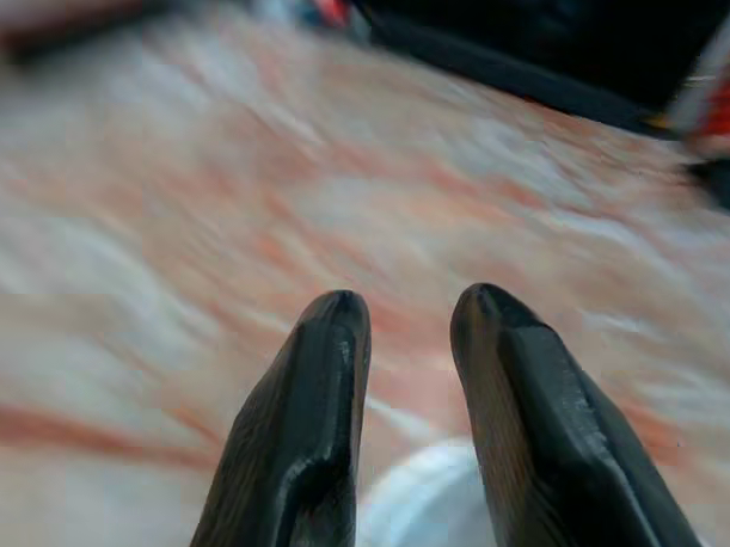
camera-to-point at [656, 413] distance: 31.4 cm
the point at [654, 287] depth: 44.3 cm
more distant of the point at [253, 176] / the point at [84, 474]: The point at [253, 176]
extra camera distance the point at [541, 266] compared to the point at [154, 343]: 16.5 cm
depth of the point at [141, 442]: 20.8 cm
